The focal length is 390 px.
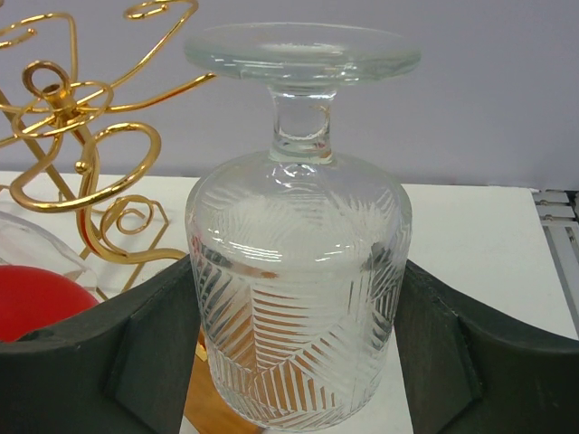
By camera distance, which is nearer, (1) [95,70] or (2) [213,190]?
(2) [213,190]

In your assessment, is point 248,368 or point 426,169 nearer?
point 248,368

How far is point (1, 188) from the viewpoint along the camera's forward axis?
64.4 cm

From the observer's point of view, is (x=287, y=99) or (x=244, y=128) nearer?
(x=287, y=99)

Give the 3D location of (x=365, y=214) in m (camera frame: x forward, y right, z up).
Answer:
(0.097, 0.019, 0.001)

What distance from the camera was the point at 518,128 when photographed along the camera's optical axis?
0.510 metres

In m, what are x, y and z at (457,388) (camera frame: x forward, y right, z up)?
(0.083, 0.036, -0.037)

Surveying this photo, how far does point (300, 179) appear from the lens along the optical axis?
103 millimetres

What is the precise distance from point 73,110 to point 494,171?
0.546 meters

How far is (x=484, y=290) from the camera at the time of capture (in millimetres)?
461

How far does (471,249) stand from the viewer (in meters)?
0.504

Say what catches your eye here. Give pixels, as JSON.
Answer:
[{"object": "wine glass", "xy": [300, 271]}]

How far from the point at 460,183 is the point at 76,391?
61.5 centimetres

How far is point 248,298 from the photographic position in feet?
0.331

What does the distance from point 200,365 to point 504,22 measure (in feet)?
1.645

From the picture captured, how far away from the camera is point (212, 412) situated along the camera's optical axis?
390mm

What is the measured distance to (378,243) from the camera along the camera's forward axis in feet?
0.316

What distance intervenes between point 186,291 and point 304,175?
0.053m
